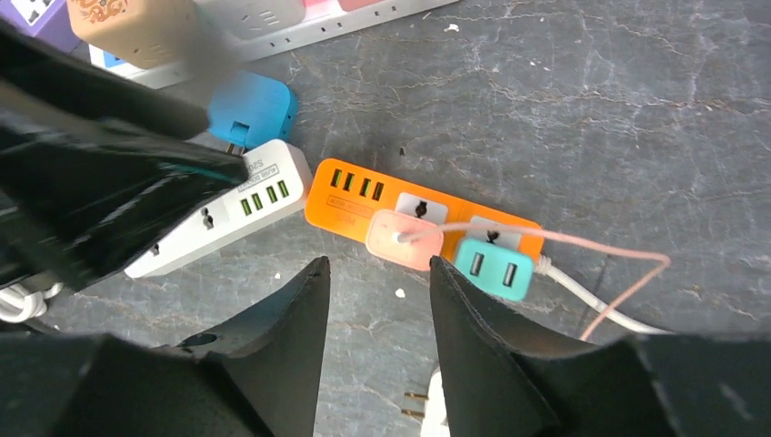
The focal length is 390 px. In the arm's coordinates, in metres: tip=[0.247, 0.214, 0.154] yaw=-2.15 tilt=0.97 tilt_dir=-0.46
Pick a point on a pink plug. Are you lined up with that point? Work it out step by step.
Pink plug: pixel (392, 223)
Spot straight below the gripper: (403, 260)
Gap right in the image: about -0.006 m
Gap up in the image: about 0.021 m
Image right, in the arm's axes = (cos(yaw), sin(yaw)) = (cos(-2.15), sin(-2.15)) = (-0.547, -0.837)
Image up, in the arm's axes = (-sin(yaw), cos(yaw)) = (0.837, -0.547)
Move = gap right * image right + gap up * image up = -0.006 * (-0.547, -0.837) + 0.021 * (0.837, -0.547) = (0.021, -0.006) m
Goal = tip + move = (0.247, 0.214) + (0.021, -0.006) = (0.268, 0.208) m
Distance to move = sqrt(0.021^2 + (-0.006)^2) = 0.022 m
Lined up (within 0.02 m)? 0.022 >= 0.02, so no
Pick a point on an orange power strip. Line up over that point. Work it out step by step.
Orange power strip: pixel (355, 191)
Spot straight below the gripper: (403, 260)
Gap right in the image: about -0.039 m
Gap up in the image: about 0.045 m
Image right, in the arm's axes = (cos(yaw), sin(yaw)) = (cos(-2.15), sin(-2.15)) = (-0.547, -0.837)
Image up, in the arm's axes = (-sin(yaw), cos(yaw)) = (0.837, -0.547)
Move = gap right * image right + gap up * image up = -0.039 * (-0.547, -0.837) + 0.045 * (0.837, -0.547) = (0.059, 0.008) m
Goal = tip + move = (0.247, 0.214) + (0.059, 0.008) = (0.306, 0.222) m
Distance to move = sqrt(0.059^2 + 0.008^2) = 0.060 m
Lined up before the move (within 0.02 m)? 0.060 >= 0.02, so no
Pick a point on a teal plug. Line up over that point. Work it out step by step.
Teal plug: pixel (496, 268)
Spot straight below the gripper: (403, 260)
Gap right in the image: about 0.050 m
Gap up in the image: about -0.003 m
Image right, in the arm's axes = (cos(yaw), sin(yaw)) = (cos(-2.15), sin(-2.15)) = (-0.547, -0.837)
Image up, in the arm's axes = (-sin(yaw), cos(yaw)) = (0.837, -0.547)
Move = gap right * image right + gap up * image up = 0.050 * (-0.547, -0.837) + (-0.003) * (0.837, -0.547) = (-0.030, -0.040) m
Goal = tip + move = (0.247, 0.214) + (-0.030, -0.040) = (0.217, 0.174) m
Distance to move = sqrt((-0.030)^2 + (-0.040)^2) = 0.050 m
Lined up before the move (within 0.02 m)? 0.050 >= 0.02, so no
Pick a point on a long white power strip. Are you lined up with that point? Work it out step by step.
Long white power strip: pixel (271, 196)
Spot straight below the gripper: (403, 260)
Gap right in the image: about -0.102 m
Gap up in the image: about 0.044 m
Image right, in the arm's axes = (cos(yaw), sin(yaw)) = (cos(-2.15), sin(-2.15)) = (-0.547, -0.837)
Image up, in the arm's axes = (-sin(yaw), cos(yaw)) = (0.837, -0.547)
Move = gap right * image right + gap up * image up = -0.102 * (-0.547, -0.837) + 0.044 * (0.837, -0.547) = (0.093, 0.061) m
Goal = tip + move = (0.247, 0.214) + (0.093, 0.061) = (0.340, 0.275) m
Distance to move = sqrt(0.093^2 + 0.061^2) = 0.111 m
Lined up (within 0.02 m)? 0.111 >= 0.02, so no
